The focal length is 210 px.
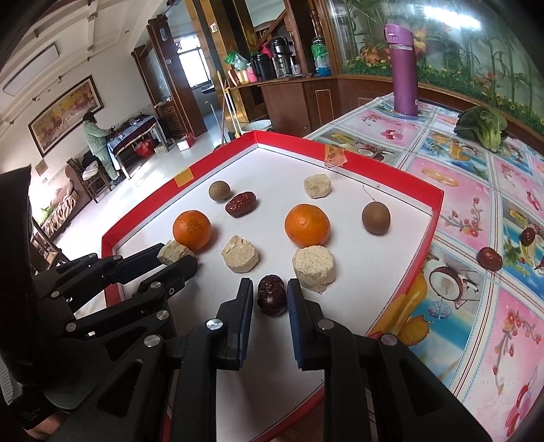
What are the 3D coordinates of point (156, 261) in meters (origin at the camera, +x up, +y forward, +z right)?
(-0.027, 0.158, -0.095)

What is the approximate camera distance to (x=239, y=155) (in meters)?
0.288

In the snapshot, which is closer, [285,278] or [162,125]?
[285,278]

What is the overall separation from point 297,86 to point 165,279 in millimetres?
1472

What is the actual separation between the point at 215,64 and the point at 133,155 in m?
2.616

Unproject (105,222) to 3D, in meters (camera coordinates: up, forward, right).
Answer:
(0.090, 2.019, -2.029)

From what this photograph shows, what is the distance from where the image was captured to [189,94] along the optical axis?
2.769 m

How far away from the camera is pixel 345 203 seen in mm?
183

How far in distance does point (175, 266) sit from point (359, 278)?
127 millimetres

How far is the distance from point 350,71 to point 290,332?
59.87 inches

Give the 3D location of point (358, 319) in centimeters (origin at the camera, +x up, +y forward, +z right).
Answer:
(-5.5, 11.2, 5.5)

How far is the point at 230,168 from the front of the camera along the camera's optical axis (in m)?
0.274

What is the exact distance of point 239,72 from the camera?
145.3 centimetres

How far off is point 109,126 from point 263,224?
193.21 inches

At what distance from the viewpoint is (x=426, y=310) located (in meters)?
0.107

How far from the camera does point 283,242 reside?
0.542ft

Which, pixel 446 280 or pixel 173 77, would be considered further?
pixel 173 77

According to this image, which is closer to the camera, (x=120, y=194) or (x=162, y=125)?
(x=120, y=194)

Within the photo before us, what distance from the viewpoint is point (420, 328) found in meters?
0.100

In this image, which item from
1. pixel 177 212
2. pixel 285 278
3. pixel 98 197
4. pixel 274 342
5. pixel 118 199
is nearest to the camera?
pixel 274 342

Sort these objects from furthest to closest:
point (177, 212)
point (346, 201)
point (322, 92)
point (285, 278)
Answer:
point (322, 92)
point (177, 212)
point (346, 201)
point (285, 278)

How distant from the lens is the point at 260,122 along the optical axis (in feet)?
5.786
